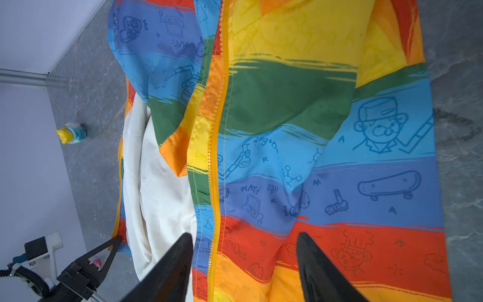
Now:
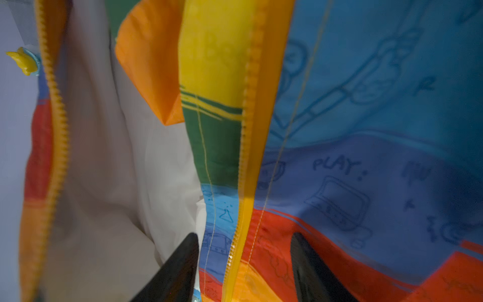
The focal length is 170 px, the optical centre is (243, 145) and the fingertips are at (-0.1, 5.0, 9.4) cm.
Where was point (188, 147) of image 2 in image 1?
[186, 187]
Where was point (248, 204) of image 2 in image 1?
[218, 214]
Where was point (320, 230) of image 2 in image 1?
[247, 221]
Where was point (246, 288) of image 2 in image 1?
[222, 272]
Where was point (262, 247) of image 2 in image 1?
[227, 239]
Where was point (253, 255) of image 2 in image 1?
[224, 246]
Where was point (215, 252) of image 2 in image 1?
[202, 251]
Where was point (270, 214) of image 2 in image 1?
[228, 218]
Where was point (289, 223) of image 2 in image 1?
[236, 221]
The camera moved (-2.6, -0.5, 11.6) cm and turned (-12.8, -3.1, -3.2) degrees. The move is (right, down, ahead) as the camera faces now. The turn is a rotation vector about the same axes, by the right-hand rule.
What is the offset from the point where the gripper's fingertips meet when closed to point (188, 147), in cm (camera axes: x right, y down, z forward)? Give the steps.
Same point in image 1: (186, 187)
Lens distortion: small
Without the rotation = (186, 187) rotated by (12.8, 3.1, 3.2) degrees = (196, 145)
Parallax in x = 196 - 188 = 8 px, too small to triangulate
Estimated depth ~ 12.2 cm
Right of the camera = (x - centre x) * depth / focal length = (188 - 243) * 12.2 / 170 = -3.9 cm
Down from the camera = (y - centre y) * depth / focal length = (147 - 145) * 12.2 / 170 = 0.1 cm
From the fingertips = (right, down, depth) - fingertips = (-3.9, 0.1, 12.2) - (-0.1, 5.0, 9.4) = (-3.8, -4.9, 2.8) cm
Between the fingers? no
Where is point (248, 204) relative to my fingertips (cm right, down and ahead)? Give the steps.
Same point in image 1: (218, 214)
Lens distortion: small, but non-square pixels can throw off triangulation
Estimated depth ~ 9.0 cm
Right of the camera ~ 0.3 cm
Down from the camera ~ 2.9 cm
From the fingertips = (right, down, depth) - fingertips = (0.3, 2.9, 9.0) - (-0.1, 5.0, 9.4) = (0.4, -2.1, -0.4) cm
Between the fingers? no
